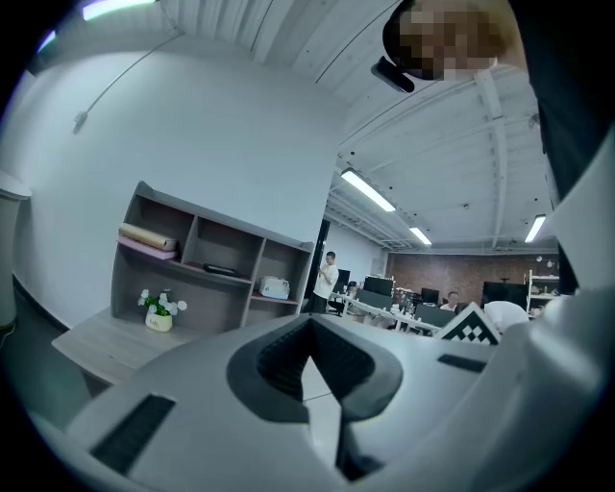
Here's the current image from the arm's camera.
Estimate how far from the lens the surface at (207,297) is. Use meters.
0.576 m

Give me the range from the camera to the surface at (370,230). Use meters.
3.857 m

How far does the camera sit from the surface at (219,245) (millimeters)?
613 mm

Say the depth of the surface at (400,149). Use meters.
1.403 m

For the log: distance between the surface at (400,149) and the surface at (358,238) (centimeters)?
287.7 cm

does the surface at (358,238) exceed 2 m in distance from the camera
yes

